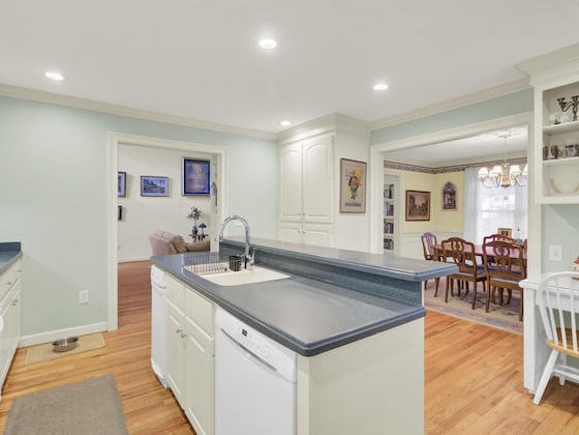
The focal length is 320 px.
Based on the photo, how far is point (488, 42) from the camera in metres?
2.19

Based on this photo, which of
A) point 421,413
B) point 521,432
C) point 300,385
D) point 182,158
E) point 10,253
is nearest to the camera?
point 300,385

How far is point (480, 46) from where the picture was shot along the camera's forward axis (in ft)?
7.30

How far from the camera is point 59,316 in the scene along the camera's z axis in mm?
3083

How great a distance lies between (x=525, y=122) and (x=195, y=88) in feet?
9.59

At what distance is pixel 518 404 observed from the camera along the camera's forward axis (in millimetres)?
2170

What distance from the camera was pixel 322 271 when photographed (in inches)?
70.2

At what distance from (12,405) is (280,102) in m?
3.24

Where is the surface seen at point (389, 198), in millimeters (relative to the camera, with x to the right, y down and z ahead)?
(2199, -424, 7063)

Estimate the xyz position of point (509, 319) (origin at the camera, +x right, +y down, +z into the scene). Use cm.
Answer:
(257, 119, 378)

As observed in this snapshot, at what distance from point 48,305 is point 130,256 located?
4.79 meters

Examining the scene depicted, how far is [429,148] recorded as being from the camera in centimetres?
567

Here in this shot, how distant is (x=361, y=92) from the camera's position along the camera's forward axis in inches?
121

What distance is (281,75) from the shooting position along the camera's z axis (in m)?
2.66

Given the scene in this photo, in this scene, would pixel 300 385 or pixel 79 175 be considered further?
pixel 79 175

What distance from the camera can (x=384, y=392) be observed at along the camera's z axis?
3.97 feet

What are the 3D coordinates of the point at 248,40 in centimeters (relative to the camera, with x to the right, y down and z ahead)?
(-28, -120, 214)

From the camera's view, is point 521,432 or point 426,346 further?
point 426,346

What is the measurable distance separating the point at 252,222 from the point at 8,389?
2.90 m

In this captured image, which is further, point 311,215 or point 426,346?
point 311,215

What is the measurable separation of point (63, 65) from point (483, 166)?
6868 mm

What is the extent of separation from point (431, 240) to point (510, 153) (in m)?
2.38

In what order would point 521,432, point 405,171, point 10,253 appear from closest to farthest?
point 521,432, point 10,253, point 405,171
